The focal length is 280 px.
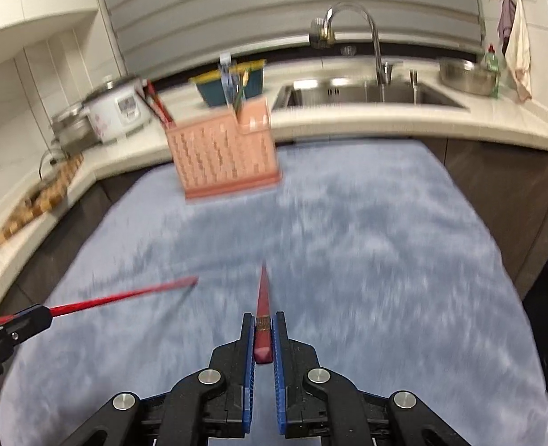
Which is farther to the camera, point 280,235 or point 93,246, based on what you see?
point 93,246

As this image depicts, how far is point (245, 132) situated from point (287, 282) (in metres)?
0.256

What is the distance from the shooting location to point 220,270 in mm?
336

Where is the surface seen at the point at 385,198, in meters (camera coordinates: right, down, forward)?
(0.163, -0.039, 0.384)

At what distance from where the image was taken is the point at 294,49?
104.1 centimetres

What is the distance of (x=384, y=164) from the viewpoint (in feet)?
1.552

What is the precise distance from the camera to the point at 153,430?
57mm

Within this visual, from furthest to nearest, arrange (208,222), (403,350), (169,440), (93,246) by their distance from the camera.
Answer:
(93,246), (208,222), (403,350), (169,440)

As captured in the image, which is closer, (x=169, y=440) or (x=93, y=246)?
(x=169, y=440)

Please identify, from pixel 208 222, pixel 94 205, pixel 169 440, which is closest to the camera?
pixel 169 440

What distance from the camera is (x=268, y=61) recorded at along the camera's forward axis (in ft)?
3.555

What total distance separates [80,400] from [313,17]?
1313 millimetres

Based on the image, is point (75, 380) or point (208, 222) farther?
point (208, 222)

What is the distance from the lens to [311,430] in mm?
61

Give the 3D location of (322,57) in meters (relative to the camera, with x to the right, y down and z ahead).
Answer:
(0.214, -0.730, 1.048)

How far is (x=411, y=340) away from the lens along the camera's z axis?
0.214 metres

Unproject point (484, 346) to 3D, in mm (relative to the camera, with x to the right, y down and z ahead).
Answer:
(200, 107, 184)

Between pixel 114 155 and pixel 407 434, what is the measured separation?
0.927m

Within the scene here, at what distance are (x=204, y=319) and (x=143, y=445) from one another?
0.769 feet

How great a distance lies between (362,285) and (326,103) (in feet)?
3.033

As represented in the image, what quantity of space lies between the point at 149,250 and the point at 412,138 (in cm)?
60.7

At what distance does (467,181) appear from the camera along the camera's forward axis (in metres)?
0.626

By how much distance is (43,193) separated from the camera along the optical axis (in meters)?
0.617
